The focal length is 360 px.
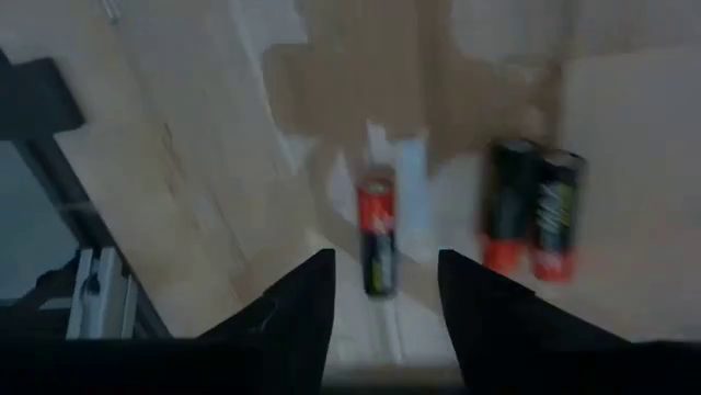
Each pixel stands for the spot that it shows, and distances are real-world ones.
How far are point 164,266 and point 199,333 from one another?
43mm

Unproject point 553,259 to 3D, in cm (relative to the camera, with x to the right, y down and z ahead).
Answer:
(6.6, 2.0, 11.6)

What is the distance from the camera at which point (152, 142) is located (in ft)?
0.439

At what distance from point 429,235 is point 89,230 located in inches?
5.85

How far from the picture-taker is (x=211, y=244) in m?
0.154

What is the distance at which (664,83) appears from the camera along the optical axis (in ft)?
0.335

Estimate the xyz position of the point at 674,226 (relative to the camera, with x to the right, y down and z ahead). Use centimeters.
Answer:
(11.1, 0.9, 12.3)

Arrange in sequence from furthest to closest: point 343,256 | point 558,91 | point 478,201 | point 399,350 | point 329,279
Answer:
point 399,350 > point 343,256 > point 478,201 > point 558,91 > point 329,279

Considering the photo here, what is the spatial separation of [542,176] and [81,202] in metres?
0.179

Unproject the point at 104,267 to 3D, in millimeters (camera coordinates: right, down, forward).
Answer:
(-113, 30, 160)

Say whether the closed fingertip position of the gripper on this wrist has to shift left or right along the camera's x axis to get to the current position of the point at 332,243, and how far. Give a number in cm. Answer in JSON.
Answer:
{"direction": "left", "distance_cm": 1.9}

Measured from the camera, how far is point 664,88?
0.337ft

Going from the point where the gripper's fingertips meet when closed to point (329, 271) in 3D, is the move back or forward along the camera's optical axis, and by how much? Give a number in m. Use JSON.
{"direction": "back", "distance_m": 0.022}

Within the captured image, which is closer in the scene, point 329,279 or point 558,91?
point 329,279

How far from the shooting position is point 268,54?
0.369 feet

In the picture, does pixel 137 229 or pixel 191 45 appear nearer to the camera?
pixel 191 45

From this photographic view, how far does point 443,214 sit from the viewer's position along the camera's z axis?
0.131 meters

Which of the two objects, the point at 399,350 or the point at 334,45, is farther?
the point at 399,350

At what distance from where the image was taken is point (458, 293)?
87mm

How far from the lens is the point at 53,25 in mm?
118

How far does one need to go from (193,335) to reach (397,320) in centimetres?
10.7

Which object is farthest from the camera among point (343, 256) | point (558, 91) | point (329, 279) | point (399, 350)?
point (399, 350)

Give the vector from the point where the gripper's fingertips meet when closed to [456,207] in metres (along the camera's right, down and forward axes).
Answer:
(0.027, -0.016, 0.020)

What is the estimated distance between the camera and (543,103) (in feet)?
0.356

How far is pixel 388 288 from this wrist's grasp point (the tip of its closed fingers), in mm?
31

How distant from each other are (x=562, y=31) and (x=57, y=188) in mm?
191

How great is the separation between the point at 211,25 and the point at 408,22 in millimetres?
61
